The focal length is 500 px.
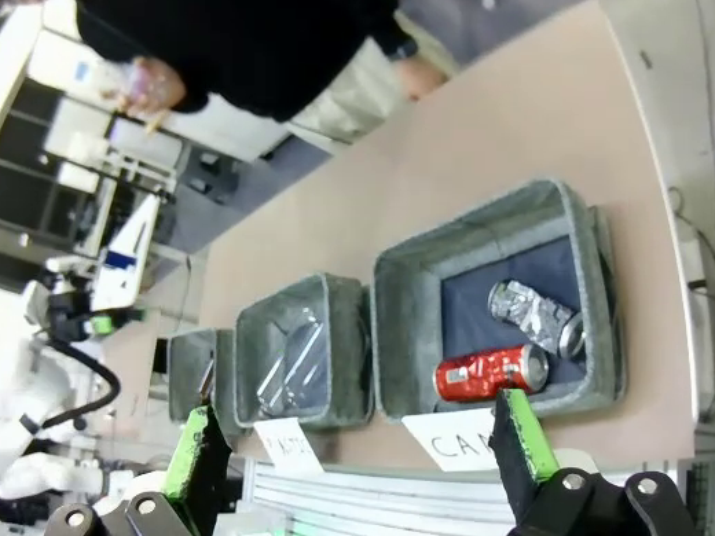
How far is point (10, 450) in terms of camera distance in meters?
0.731

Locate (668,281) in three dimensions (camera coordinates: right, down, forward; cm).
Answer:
(31.2, 0.9, 43.6)

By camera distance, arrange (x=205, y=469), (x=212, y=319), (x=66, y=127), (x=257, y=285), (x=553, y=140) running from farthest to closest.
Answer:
(x=66, y=127) > (x=212, y=319) > (x=257, y=285) > (x=553, y=140) > (x=205, y=469)

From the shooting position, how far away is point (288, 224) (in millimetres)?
1078

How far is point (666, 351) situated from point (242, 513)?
974 millimetres

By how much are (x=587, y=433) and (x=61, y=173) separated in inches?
233.84

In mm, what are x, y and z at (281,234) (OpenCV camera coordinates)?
(-167, -74, 1090)

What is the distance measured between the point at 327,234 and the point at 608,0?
153.7 centimetres

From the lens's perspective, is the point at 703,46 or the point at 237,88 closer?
the point at 237,88

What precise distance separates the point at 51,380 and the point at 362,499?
629 mm

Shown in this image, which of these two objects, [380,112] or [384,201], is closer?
[384,201]

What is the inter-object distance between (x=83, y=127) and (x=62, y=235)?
130.7 cm

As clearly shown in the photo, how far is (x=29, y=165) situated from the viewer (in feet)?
15.697

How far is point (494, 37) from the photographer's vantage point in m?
2.070

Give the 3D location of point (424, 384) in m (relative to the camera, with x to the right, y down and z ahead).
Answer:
(0.086, 0.149, 0.630)

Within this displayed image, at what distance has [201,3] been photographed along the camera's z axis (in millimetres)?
772

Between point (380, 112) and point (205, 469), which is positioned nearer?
point (205, 469)

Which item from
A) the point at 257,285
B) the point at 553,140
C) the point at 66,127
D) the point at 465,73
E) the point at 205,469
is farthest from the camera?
the point at 66,127

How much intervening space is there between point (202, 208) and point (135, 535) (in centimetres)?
462.9

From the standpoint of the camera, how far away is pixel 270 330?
0.945 metres

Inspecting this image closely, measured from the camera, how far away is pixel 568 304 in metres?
0.514

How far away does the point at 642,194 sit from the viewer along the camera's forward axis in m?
0.482

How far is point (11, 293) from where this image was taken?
4.876 metres
